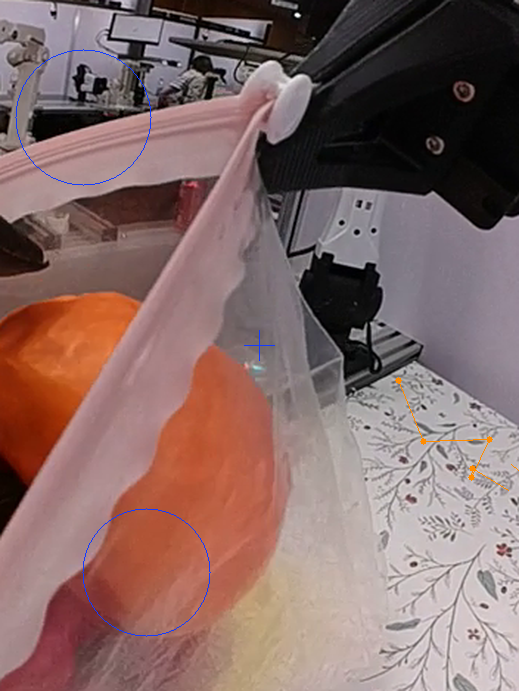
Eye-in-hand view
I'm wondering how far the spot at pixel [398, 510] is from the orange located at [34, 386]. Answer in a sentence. The segment joining the orange located at [34, 386] and the spot at pixel [398, 510] has a length of 41.1 cm.
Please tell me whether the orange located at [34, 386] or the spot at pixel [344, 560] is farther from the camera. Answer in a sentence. Between the orange located at [34, 386] and the spot at pixel [344, 560], the more distant from the lens is the spot at pixel [344, 560].
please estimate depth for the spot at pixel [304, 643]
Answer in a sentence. Seen from the camera, the spot at pixel [304, 643] lies at a depth of 30.8 cm.
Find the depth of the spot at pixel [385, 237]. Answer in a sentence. The camera is separated from the spot at pixel [385, 237] by 74.9 cm.
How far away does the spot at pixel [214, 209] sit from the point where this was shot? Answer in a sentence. The spot at pixel [214, 209] sits 8.3 cm from the camera.
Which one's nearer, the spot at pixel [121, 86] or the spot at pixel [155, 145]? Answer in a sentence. Comparing the spot at pixel [121, 86] and the spot at pixel [155, 145], the smaller distance from the camera belongs to the spot at pixel [155, 145].
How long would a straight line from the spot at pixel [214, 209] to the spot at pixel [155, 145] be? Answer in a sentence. As the crow flies, the spot at pixel [214, 209] to the spot at pixel [155, 145] is 2.0 cm.
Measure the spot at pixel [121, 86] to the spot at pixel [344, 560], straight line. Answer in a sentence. A string stretched from the spot at pixel [121, 86] to the spot at pixel [344, 560] would measure 360.5 cm.
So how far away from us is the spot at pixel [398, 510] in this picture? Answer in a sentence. From the viewpoint of this photo, the spot at pixel [398, 510] is 43.1 cm away.
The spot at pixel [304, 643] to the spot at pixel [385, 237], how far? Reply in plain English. Straight-line distance, the spot at pixel [304, 643] to the spot at pixel [385, 237]: 60.1 cm.
